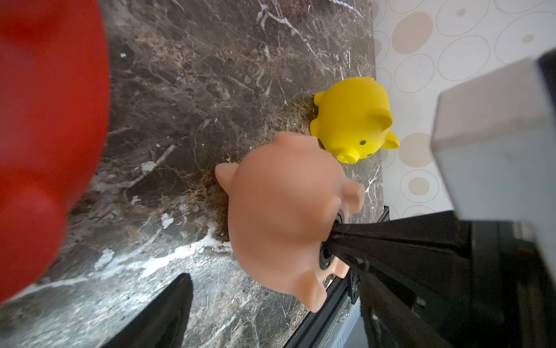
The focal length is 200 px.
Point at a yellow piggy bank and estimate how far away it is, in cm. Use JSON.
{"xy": [352, 123], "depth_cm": 25.6}
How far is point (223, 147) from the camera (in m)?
0.186
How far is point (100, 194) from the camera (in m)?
0.119
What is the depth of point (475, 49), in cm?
52.4
